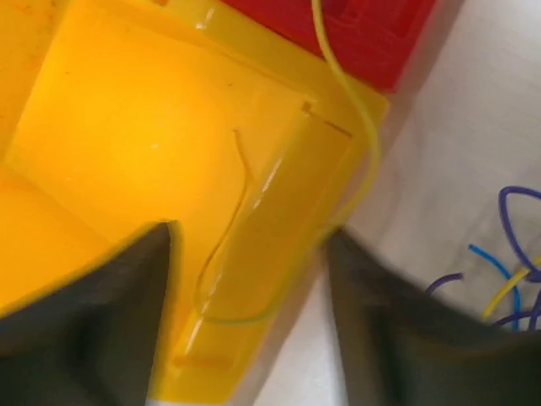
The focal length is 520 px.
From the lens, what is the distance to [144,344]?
10.9cm

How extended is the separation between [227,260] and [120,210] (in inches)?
3.60

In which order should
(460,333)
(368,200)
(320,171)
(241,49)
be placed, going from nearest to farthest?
1. (460,333)
2. (241,49)
3. (320,171)
4. (368,200)

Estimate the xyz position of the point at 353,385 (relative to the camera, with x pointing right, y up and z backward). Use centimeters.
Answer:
(1.5, -3.2, -9.5)

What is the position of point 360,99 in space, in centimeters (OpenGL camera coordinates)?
(2.8, 3.2, -15.8)

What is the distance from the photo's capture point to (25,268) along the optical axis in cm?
18.9

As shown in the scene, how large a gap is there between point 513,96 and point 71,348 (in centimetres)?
16.1

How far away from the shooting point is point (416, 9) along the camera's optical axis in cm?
15.5

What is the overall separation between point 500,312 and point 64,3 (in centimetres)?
23.1

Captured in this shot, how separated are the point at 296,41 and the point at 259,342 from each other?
0.103m

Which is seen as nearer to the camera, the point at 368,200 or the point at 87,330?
the point at 87,330

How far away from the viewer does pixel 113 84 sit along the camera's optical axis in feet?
0.777

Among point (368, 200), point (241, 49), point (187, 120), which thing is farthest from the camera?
point (187, 120)

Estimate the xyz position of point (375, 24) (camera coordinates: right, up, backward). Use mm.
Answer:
(31, 53, -152)

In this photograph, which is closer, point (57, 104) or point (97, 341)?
point (97, 341)

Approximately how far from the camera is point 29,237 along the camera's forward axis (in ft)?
0.690

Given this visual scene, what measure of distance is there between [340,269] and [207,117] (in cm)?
12.7

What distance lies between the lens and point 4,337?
71 mm

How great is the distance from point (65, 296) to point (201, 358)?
9.1cm

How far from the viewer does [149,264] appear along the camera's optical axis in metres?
0.113

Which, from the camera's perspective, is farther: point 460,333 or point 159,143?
point 159,143

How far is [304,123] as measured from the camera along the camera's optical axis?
15.7 cm

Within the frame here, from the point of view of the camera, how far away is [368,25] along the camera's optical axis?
0.495 ft
